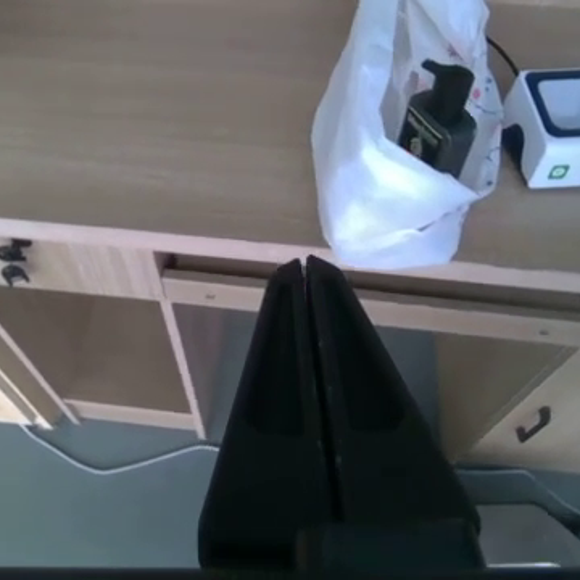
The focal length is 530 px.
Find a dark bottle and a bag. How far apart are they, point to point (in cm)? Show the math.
Dark bottle: pixel (439, 126), depth ≈ 45.0 cm
Bag: pixel (392, 203), depth ≈ 41.8 cm
Difference in the image plane ≈ 8.7 cm
Depth difference = 45.0 − 41.8 = 3.2 cm
Total distance = √(difference in the image plane² + depth difference²) = √(8.7² + 3.2²) = 9.3 cm
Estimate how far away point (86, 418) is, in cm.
114.6
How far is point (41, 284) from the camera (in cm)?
62.3
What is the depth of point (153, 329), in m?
1.139
